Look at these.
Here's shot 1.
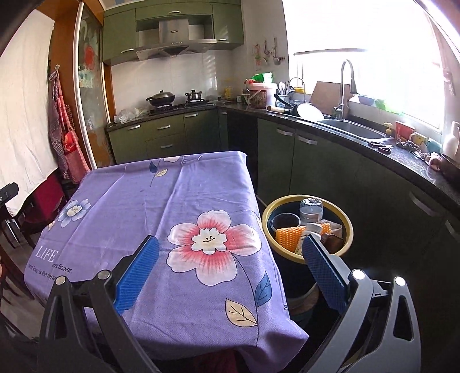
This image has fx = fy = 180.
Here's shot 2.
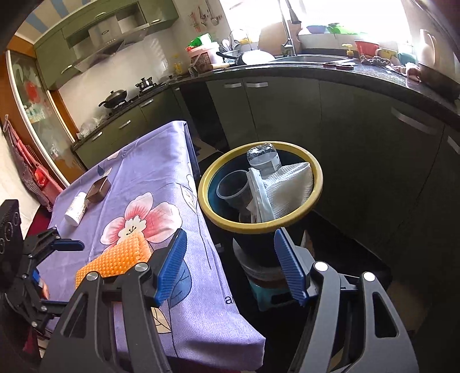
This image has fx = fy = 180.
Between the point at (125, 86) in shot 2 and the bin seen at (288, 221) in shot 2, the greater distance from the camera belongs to the point at (125, 86) in shot 2.
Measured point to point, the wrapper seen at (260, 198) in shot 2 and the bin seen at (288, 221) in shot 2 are 3.3 in apart.
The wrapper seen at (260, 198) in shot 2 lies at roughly 12.2 in from the camera.
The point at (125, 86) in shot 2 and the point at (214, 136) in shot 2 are 59.3 in apart.
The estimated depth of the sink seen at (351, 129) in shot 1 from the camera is 34.3 in.
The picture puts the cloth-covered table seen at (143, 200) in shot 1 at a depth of 16.9 in.
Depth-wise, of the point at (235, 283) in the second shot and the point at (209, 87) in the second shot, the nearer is the point at (235, 283) in the second shot.
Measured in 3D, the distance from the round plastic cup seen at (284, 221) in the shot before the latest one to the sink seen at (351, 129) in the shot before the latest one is 34.8 in.
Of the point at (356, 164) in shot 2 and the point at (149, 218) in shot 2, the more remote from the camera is the point at (356, 164) in shot 2.
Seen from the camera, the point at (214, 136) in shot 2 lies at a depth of 59.2 in.
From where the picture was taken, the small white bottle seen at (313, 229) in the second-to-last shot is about 13.9 in away.
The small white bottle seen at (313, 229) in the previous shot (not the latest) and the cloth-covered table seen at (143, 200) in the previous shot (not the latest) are 16.6 in apart.
